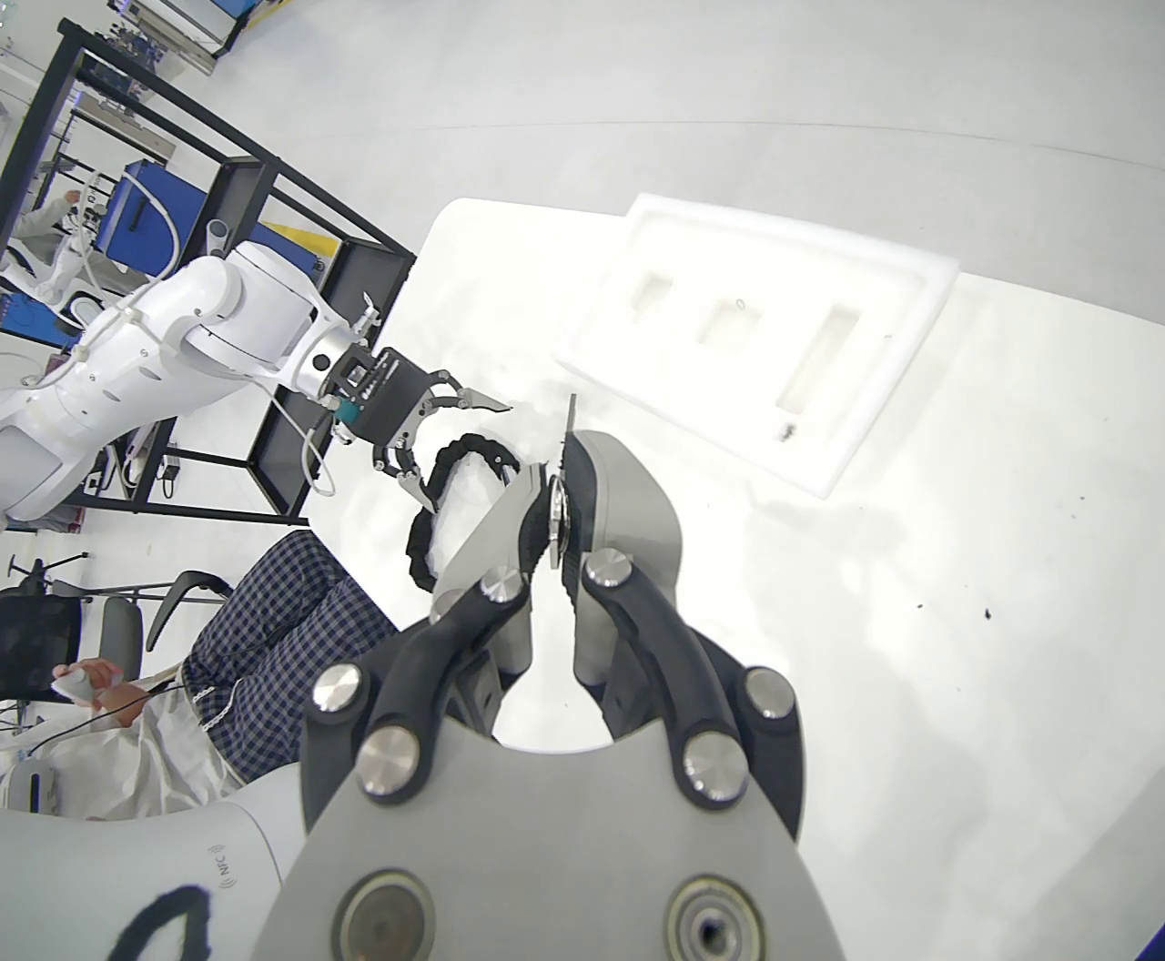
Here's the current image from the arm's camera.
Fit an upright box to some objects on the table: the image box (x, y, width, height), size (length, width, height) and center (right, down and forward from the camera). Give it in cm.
- white foam tray: [556, 195, 402, 303], [29.8, 21.0, 3.7], [14.0, -14.4, 40.7] cm

